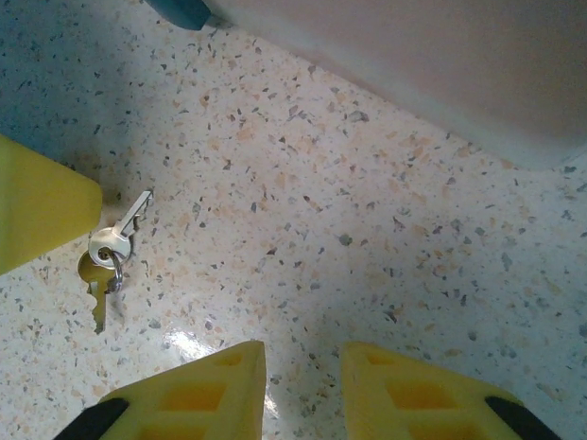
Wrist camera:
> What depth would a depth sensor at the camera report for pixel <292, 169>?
about 11.5 cm
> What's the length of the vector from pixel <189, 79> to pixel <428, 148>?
about 8.5 cm
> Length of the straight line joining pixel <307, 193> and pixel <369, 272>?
about 3.0 cm
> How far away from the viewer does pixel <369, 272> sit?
about 10.5 cm
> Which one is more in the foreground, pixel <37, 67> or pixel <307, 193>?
pixel <307, 193>
